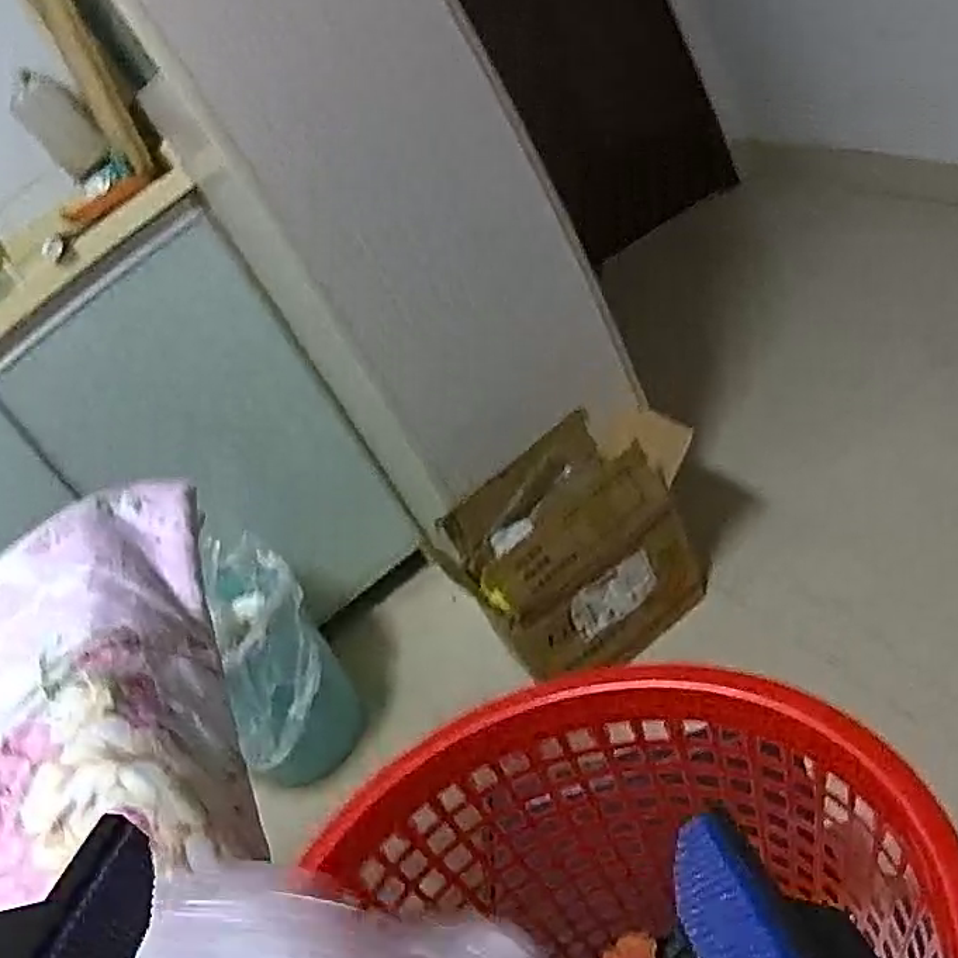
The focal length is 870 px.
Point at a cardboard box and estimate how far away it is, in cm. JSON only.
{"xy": [590, 556], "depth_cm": 102.9}
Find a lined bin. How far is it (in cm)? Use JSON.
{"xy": [283, 673], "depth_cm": 113.6}
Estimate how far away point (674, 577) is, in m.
1.097
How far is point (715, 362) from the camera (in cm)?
150.7
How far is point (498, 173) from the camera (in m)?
0.923
